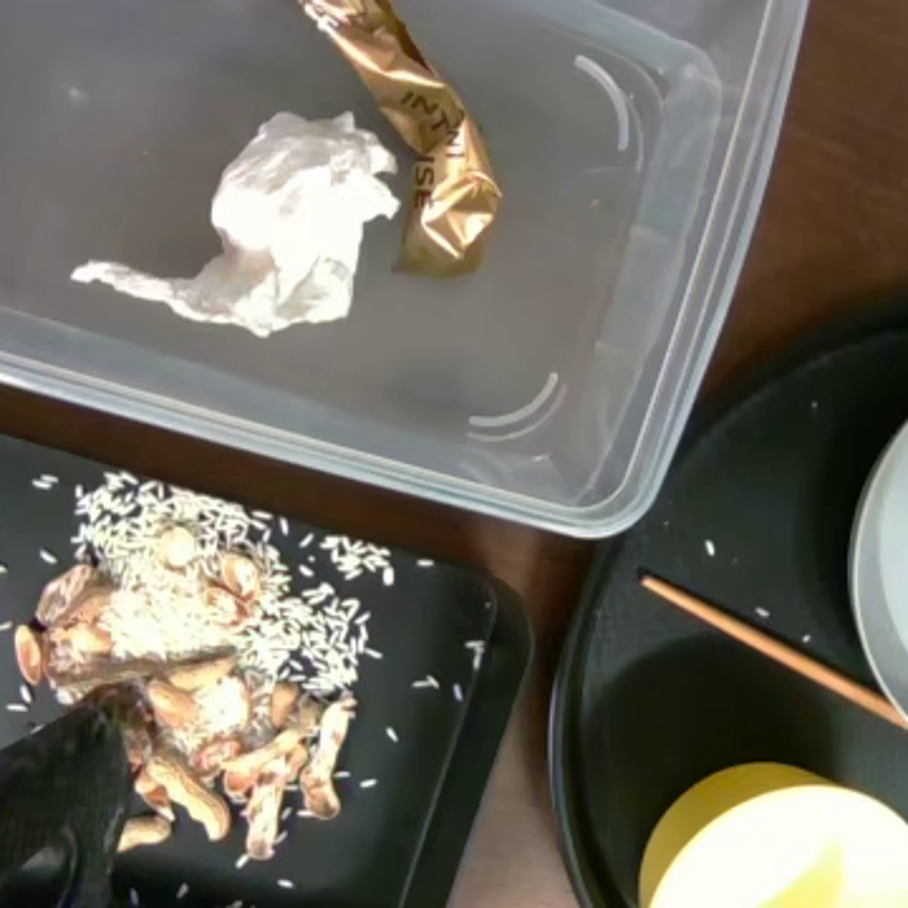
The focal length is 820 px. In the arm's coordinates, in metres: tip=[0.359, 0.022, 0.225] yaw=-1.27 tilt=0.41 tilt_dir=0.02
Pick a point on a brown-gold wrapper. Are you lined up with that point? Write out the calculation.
Brown-gold wrapper: at (457, 192)
Spot straight below the gripper: (458, 503)
Error right in the image ≈ -0.002 m
Error up in the image ≈ 0.114 m
Image right, in the arm's axes = (cos(yaw), sin(yaw)) = (cos(-1.27), sin(-1.27)) = (0.296, -0.955)
Image up, in the arm's axes = (-sin(yaw), cos(yaw)) = (0.955, 0.296)
Move = error right × image right + error up × image up = -0.002 × (0.296, -0.955) + 0.114 × (0.955, 0.296) = (0.108, 0.036) m
Goal = tip + move = (0.359, 0.022) + (0.108, 0.036) = (0.467, 0.058) m
Distance to move = √(0.108² + 0.036²) = 0.114 m
Lined up (within 0.02 m)? 0.114 ≥ 0.02, so no
